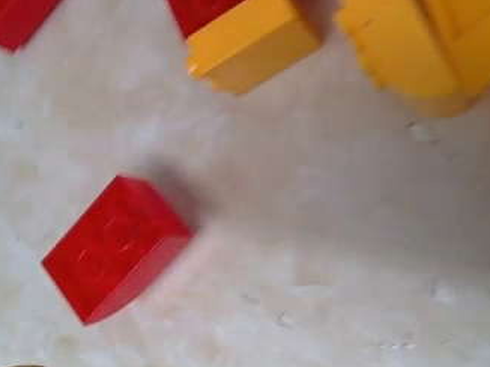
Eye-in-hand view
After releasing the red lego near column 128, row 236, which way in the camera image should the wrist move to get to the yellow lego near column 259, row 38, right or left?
Right.

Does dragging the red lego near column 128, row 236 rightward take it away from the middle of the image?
No.

